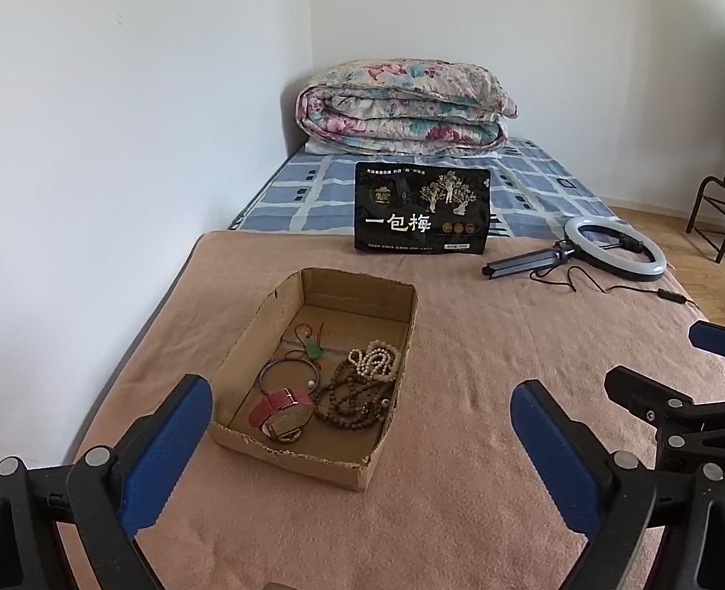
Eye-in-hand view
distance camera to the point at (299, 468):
0.298 m
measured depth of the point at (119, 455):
0.066 m
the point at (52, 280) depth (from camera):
0.298 m
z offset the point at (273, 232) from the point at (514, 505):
0.443 m
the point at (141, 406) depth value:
0.365 m
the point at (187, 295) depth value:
0.535 m
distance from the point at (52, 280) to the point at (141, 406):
0.182 m
